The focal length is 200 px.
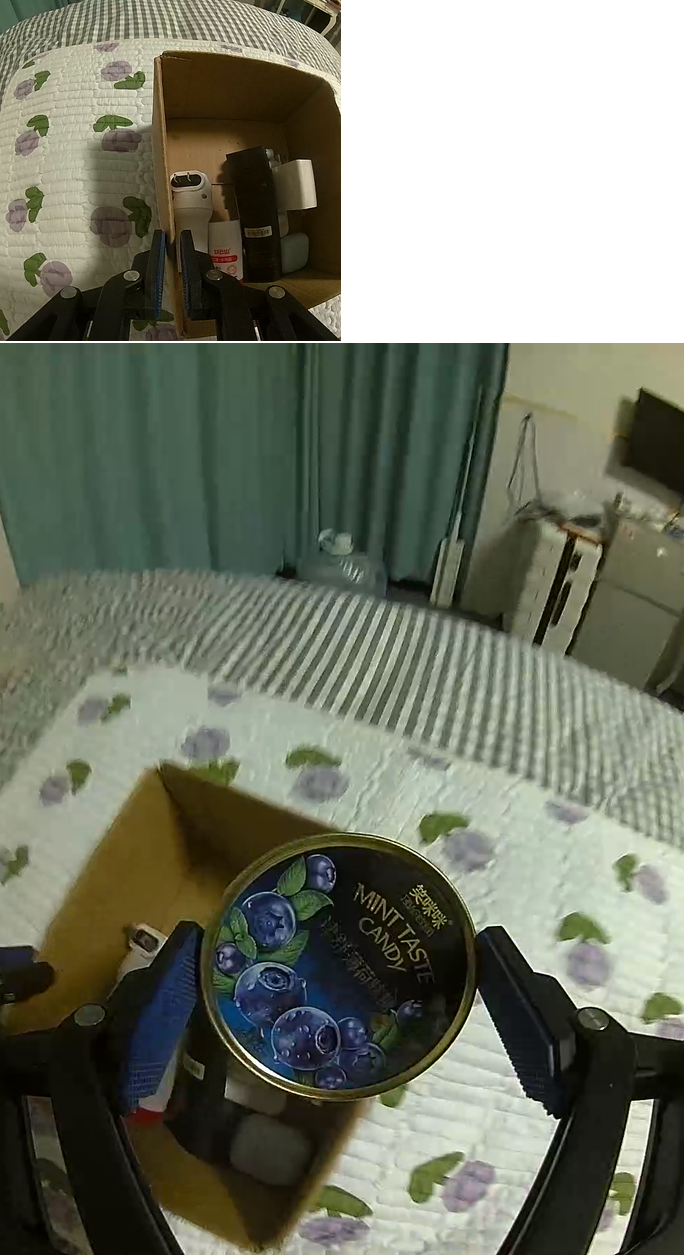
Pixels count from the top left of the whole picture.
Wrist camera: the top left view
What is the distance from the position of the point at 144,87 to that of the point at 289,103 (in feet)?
0.627

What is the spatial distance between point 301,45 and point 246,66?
0.420 meters

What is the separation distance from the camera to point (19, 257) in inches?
6.99

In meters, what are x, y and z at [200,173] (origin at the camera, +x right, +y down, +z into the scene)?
(0.027, 0.003, 0.181)

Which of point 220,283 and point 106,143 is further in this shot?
point 106,143

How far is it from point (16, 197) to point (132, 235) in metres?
0.160

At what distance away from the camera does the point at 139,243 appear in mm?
200

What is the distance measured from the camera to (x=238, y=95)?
195mm

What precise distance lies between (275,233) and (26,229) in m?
0.274

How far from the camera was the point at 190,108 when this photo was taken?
21.7cm

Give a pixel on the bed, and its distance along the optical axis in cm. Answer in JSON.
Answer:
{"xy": [64, 163], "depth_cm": 22.4}

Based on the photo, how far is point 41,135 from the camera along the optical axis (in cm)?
23.4

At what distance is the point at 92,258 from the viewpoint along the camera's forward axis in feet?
0.623

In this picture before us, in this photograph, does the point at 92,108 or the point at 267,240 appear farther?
the point at 92,108

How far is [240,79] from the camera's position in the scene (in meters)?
0.172

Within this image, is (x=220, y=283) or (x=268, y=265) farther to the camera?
(x=268, y=265)

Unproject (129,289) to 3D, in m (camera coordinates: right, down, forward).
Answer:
(-0.017, 0.046, 0.068)

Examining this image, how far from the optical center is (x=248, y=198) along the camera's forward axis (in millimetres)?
177
